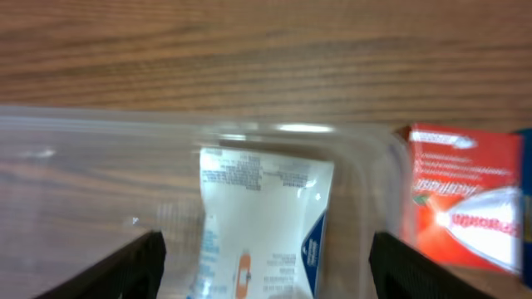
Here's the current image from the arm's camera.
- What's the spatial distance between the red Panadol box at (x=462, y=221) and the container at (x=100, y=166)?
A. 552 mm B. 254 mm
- B. 254 mm
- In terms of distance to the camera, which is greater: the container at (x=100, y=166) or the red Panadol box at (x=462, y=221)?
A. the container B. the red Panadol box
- A. the container
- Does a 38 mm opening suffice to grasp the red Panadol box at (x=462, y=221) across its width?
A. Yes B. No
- B. No
